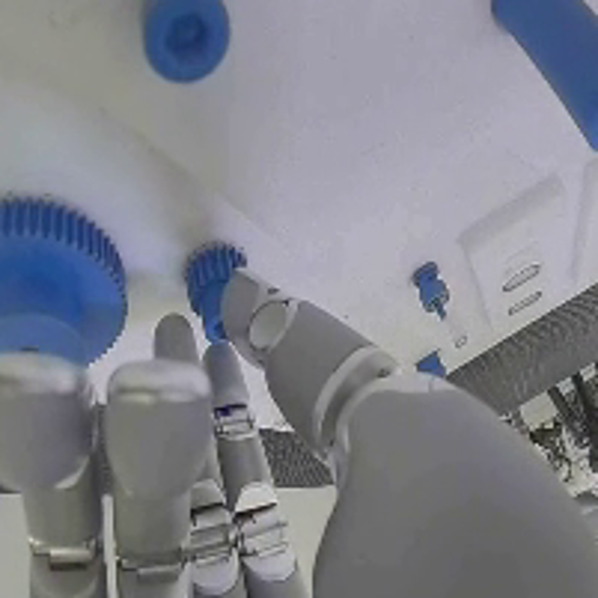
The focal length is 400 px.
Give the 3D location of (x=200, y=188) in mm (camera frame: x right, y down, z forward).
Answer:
(-28, -26, 115)

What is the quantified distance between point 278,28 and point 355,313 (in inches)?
5.21

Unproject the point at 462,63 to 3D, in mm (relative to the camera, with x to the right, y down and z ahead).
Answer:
(42, -53, 100)

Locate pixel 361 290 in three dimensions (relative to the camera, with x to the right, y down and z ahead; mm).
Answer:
(28, -4, 185)

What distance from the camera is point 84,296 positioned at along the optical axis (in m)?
0.110

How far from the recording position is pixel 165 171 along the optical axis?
4.20 inches

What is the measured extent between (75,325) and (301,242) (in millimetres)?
79

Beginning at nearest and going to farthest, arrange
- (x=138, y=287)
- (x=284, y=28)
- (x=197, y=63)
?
(x=197, y=63) → (x=284, y=28) → (x=138, y=287)

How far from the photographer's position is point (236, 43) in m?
0.083

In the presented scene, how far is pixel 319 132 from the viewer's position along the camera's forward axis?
11.2 cm

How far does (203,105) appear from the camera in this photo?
0.094 meters

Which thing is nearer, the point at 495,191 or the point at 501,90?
the point at 501,90

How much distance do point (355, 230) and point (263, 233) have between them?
3.6 centimetres

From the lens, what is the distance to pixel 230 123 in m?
0.101

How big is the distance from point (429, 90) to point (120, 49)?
0.255 feet

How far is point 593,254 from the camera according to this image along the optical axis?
0.718 feet

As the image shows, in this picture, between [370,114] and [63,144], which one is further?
[370,114]

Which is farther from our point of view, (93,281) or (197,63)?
(93,281)

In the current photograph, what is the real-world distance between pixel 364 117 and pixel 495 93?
0.042 metres

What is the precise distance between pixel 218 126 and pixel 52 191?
1.76 inches

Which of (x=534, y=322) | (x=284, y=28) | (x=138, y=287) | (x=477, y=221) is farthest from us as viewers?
(x=534, y=322)

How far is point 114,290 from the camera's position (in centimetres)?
11.5

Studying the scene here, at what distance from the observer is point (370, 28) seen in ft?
0.288
